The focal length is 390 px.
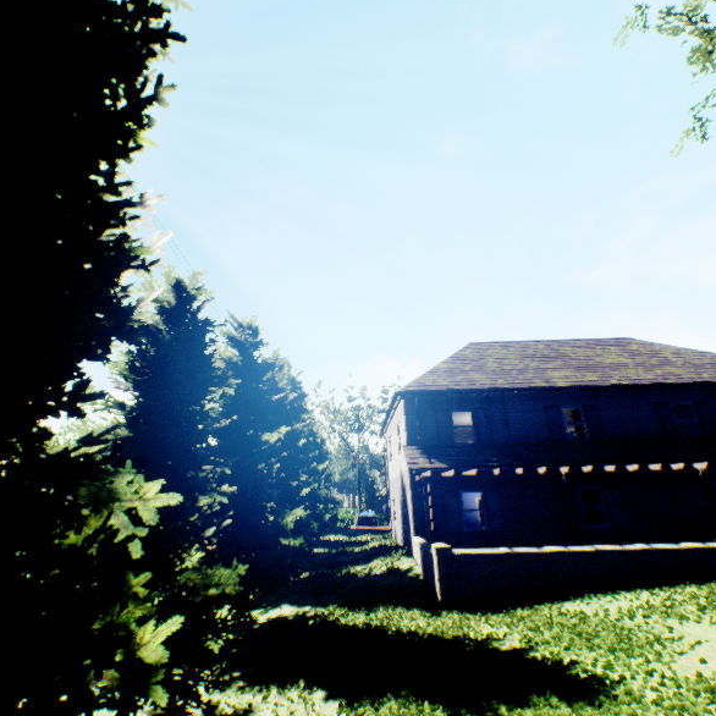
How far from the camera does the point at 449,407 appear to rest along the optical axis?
59.4ft

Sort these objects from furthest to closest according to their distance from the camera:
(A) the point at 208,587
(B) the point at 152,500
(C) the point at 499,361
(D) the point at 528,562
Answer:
(C) the point at 499,361 > (D) the point at 528,562 > (A) the point at 208,587 > (B) the point at 152,500

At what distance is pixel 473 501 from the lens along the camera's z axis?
22383 millimetres

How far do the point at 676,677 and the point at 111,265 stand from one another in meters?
9.84

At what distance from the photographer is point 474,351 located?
76.0ft

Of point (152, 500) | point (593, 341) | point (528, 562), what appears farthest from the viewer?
point (593, 341)

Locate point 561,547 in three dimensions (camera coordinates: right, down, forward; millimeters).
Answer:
(5918, 5563, 11621)

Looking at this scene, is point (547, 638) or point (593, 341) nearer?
point (547, 638)

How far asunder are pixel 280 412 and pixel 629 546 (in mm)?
14446

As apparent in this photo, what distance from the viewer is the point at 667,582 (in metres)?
11.3

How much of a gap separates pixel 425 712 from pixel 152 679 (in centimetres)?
479

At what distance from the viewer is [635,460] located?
53.3ft

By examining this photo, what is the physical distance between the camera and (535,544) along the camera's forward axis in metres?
16.2

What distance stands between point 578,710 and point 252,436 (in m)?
11.2

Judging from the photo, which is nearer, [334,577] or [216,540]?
[216,540]

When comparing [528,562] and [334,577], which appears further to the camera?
[334,577]

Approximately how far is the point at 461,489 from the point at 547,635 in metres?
8.42

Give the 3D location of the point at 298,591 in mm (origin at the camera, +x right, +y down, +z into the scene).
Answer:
(-2394, 9383, 15622)

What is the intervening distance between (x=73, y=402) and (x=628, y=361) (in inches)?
959

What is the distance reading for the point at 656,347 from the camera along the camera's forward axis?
2310 centimetres

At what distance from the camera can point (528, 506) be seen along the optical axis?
16.7 m

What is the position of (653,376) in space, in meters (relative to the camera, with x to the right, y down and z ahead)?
(14.00, 0.93, 19.02)

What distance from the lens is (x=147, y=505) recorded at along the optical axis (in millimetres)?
3976
